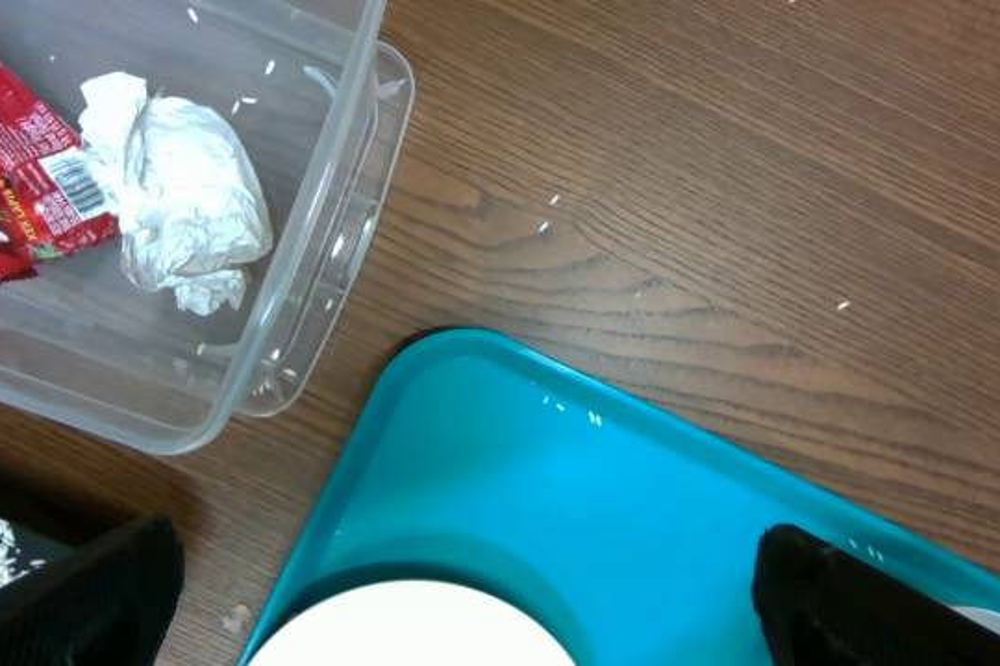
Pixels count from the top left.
[INFO] the teal tray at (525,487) left/right of gripper: right
[INFO] L/R of the red wrapper w.r.t. gripper: left
[INFO] the teal tray offset from the gripper tips along pointing direction: 17.0 cm
[INFO] axial distance tip to the red wrapper: 17.7 cm
